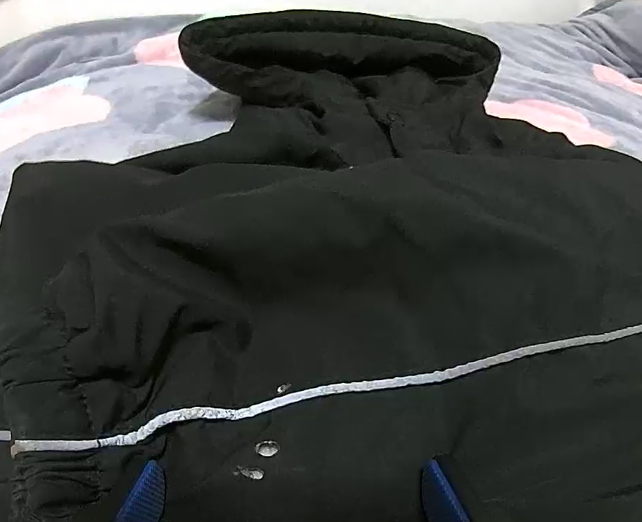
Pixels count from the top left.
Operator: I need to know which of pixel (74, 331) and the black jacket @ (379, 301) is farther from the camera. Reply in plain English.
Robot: Comparing the black jacket @ (379, 301) and pixel (74, 331), the more distant object is the black jacket @ (379, 301).
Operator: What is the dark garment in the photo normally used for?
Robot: It is worn over other clothes to keep the body warm.
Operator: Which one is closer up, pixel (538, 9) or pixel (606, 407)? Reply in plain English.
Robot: Of pixel (538, 9) and pixel (606, 407), the camera is closer to pixel (606, 407).
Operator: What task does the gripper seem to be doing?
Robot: Folding or straightening a garment
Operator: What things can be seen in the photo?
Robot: A black jacket, a patterned blanket, blue gripper tips
